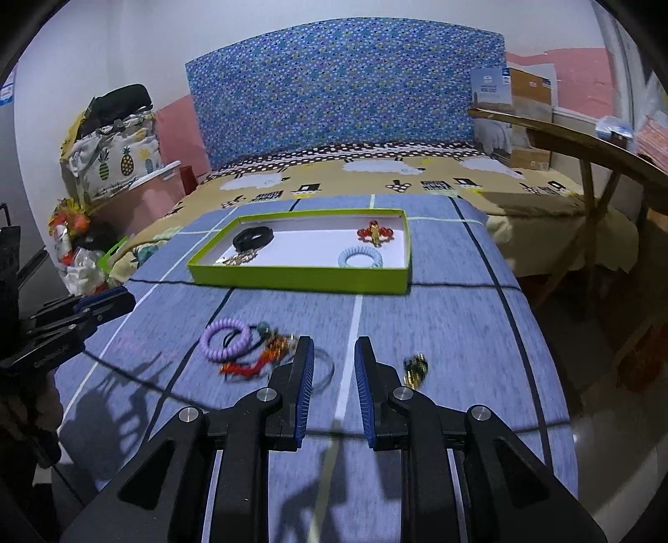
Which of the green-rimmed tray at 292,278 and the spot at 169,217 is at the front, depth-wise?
green-rimmed tray at 292,278
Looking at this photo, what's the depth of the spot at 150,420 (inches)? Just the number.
6.3
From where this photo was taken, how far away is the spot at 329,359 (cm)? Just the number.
20.9
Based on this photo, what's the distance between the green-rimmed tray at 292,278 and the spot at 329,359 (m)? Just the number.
0.103
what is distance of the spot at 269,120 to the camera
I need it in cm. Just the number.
127.2
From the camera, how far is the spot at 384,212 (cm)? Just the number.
36.2
